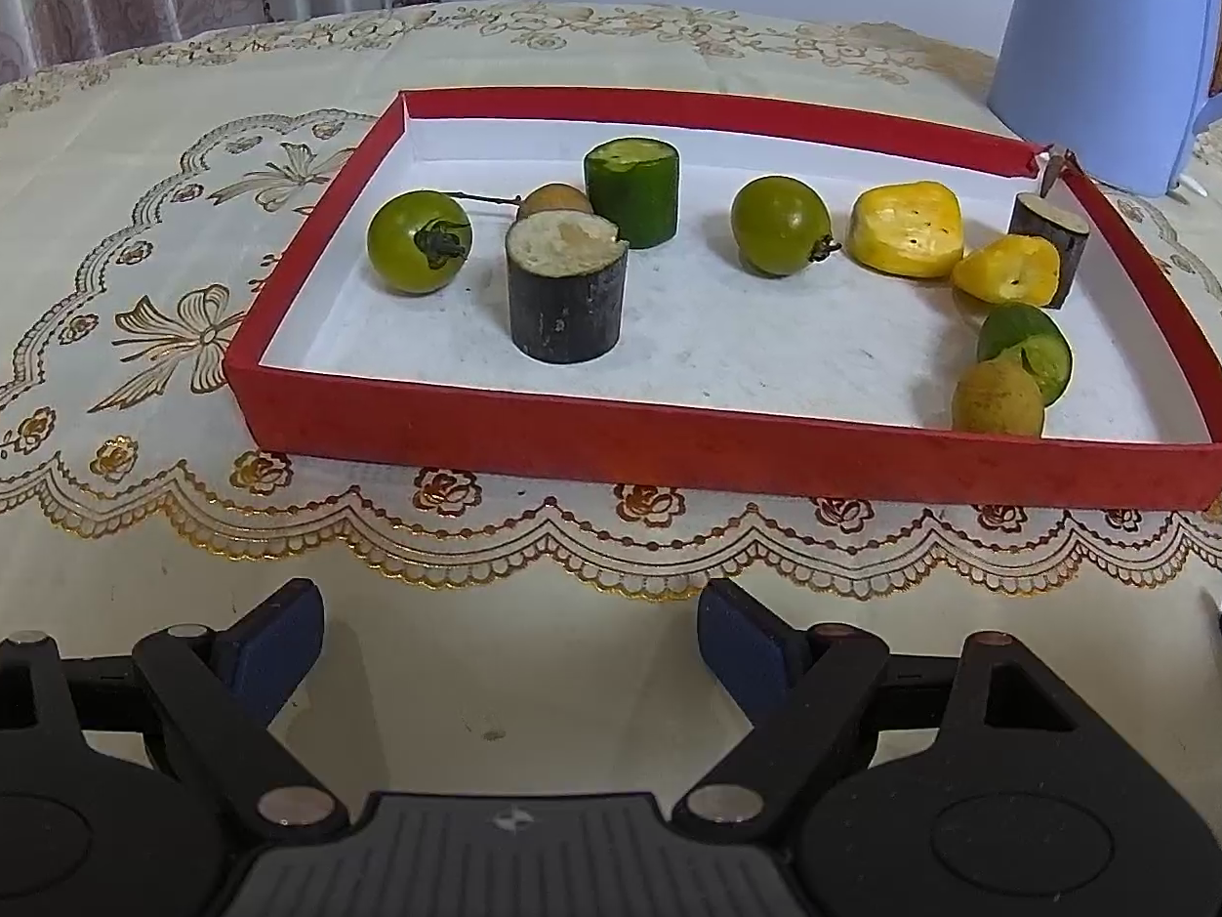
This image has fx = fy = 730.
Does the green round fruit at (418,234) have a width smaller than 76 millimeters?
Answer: Yes.
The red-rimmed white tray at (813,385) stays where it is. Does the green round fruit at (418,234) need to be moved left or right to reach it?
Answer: Right.
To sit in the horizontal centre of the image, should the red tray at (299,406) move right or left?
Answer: Right.
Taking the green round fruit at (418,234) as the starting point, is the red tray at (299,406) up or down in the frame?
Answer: Down.
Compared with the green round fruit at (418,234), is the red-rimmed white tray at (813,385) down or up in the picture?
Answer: Down.
